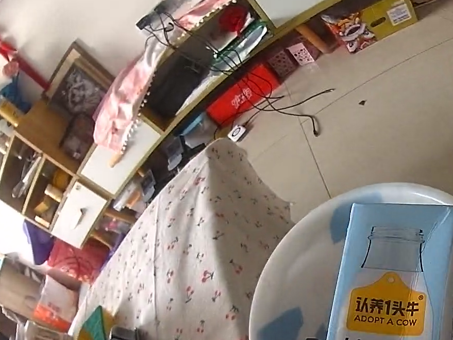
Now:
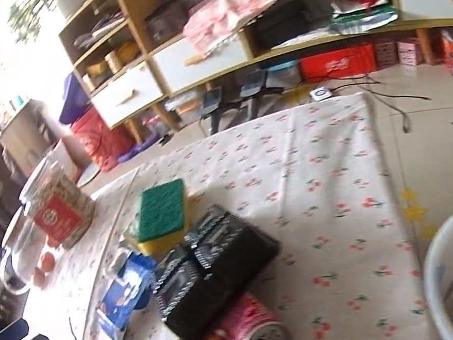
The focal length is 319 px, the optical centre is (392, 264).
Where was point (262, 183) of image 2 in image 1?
[144, 287]
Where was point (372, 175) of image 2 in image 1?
[207, 243]
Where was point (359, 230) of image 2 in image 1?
[201, 310]
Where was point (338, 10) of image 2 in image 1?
[215, 50]
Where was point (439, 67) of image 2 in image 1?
[337, 51]
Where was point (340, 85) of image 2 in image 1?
[251, 116]
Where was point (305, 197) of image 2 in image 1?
[166, 291]
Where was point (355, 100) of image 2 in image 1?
[200, 159]
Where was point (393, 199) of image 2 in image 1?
[221, 264]
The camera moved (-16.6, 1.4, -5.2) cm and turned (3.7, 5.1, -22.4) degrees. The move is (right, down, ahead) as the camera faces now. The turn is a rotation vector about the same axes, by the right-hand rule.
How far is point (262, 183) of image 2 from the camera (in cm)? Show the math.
Same point in image 1: (144, 287)
Lens distortion: too large to triangulate
Depth ≈ 31.9 cm
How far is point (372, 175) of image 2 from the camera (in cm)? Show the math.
Same point in image 1: (207, 243)
Lens distortion: too large to triangulate
Depth ≈ 31.3 cm
